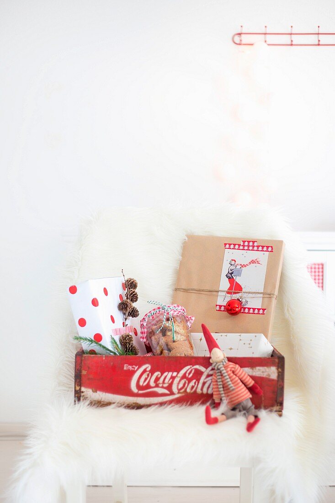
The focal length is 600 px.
The z-distance from the camera to the elf doll at (230, 387) is 1.24 m.
In this image, the depth of the kraft paper box at (229, 280) is roughly 1.58 m.
From the elf doll at (230, 387) to the red painted crate at (169, 380) it is 0.14 m.
Measured in 3D, the distance from the twine string at (231, 291) to pixel (313, 309) is 0.22 m.
Pixel (191, 258) and the kraft paper box at (229, 280) are 0.12 m apart.
In this image, the depth of the twine string at (231, 291) is roughly 1.56 m.
Checking pixel (236, 374) against pixel (313, 309), the one with less depth is pixel (236, 374).
The red painted crate at (169, 380) appears at a camera distance of 1.29 m.
